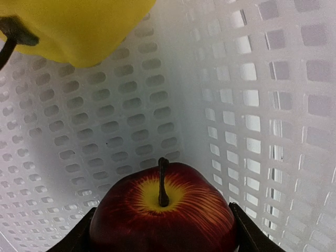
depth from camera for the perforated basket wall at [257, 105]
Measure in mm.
71 mm from the camera.

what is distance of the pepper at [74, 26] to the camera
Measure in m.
Close to 0.048 m.

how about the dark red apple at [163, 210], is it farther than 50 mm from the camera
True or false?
true

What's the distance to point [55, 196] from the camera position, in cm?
I'd estimate 10.8 cm.

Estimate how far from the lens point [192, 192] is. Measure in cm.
Roughly 7.7 cm from the viewpoint.

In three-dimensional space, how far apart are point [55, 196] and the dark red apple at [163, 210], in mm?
Around 89 mm, point to point.

